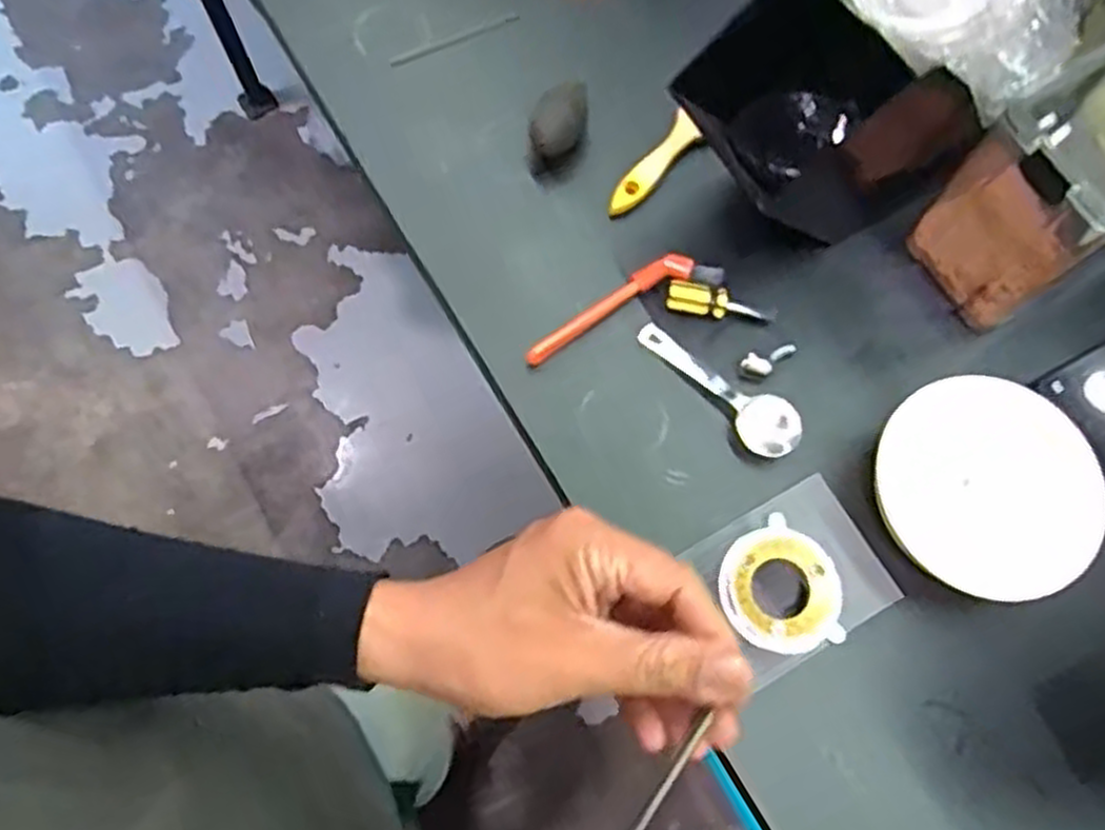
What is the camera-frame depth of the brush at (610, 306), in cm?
60.5
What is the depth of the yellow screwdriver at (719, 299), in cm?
60.3
